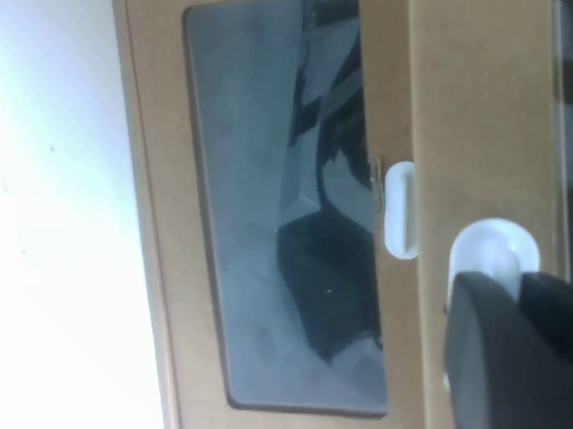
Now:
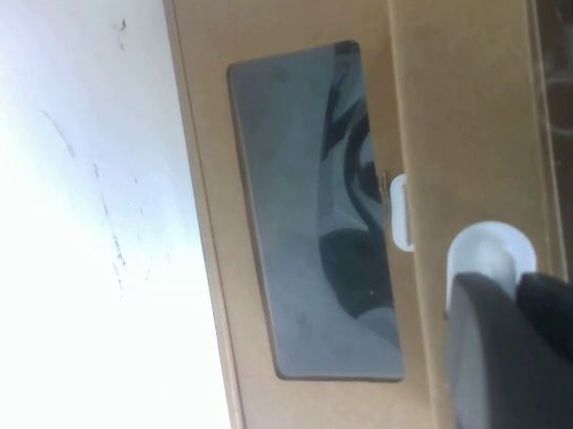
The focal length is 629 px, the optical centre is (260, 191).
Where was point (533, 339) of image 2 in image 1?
on the gripper
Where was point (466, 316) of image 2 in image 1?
on the gripper
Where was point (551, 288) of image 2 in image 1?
on the gripper
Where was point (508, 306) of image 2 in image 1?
on the gripper
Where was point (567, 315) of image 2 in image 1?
on the gripper
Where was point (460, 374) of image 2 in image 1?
on the gripper
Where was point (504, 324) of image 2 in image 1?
on the gripper
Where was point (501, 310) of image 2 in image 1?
on the gripper
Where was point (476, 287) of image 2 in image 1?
on the gripper
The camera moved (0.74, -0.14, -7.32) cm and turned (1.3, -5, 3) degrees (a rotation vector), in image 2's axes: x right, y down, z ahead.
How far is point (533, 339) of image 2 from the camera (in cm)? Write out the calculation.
Match in image 1: it moves with the camera, so can't triangulate
Depth ≈ 7.5 cm
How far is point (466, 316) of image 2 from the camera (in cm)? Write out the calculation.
Match in image 1: it moves with the camera, so can't triangulate
Depth ≈ 10.5 cm
